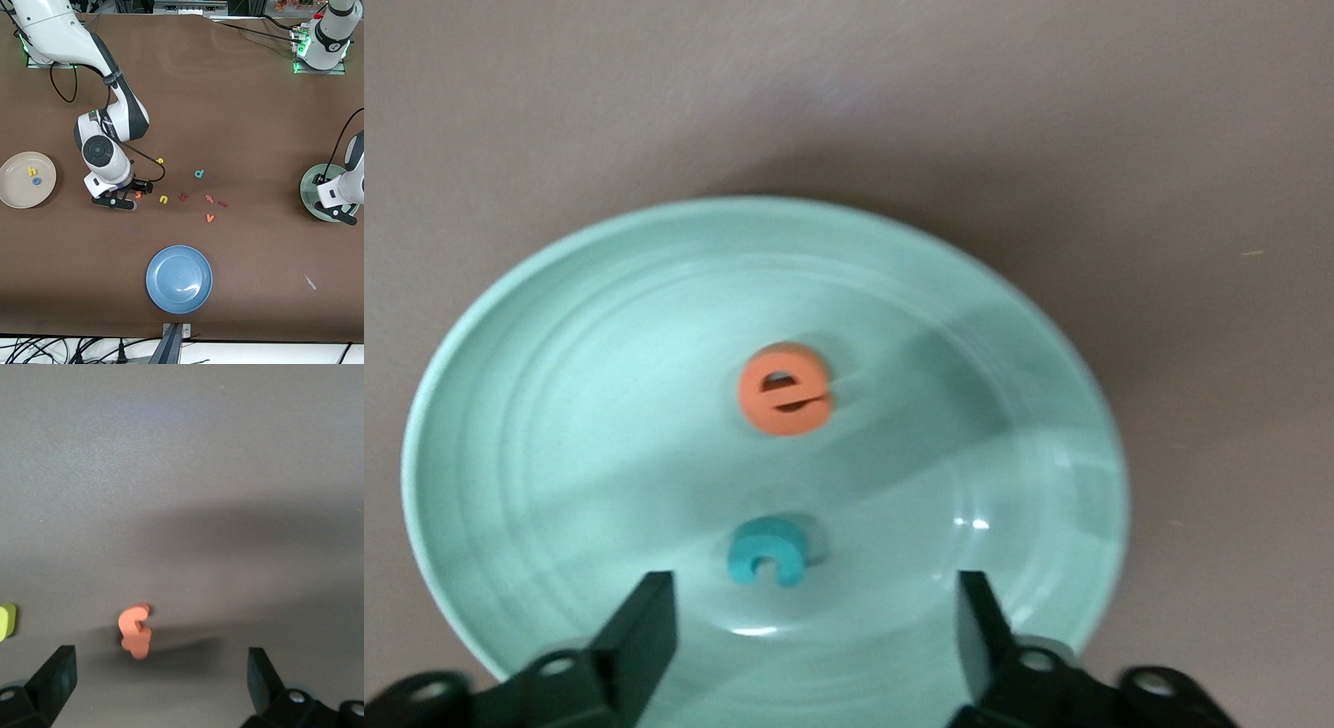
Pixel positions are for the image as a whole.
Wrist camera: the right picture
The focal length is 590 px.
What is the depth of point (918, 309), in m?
0.15
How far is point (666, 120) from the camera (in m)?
0.14
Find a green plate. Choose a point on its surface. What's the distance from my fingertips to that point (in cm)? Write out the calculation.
Where the fingertips would meet: at (816, 592), depth: about 16.4 cm
Green plate: at (546, 378), depth: about 15.9 cm
Ahead = object depth - fingertip depth = 15.9 - 16.4 = -0.5 cm
Right of the fingertips: about -7.3 cm
Down from the fingertips: about -6.0 cm
Straight-line distance = sqrt(ahead^2 + right^2 + down^2) = sqrt((-0.5)^2 + (-7.3)^2 + (-6.0)^2) = 9.5 cm
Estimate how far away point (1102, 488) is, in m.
0.16
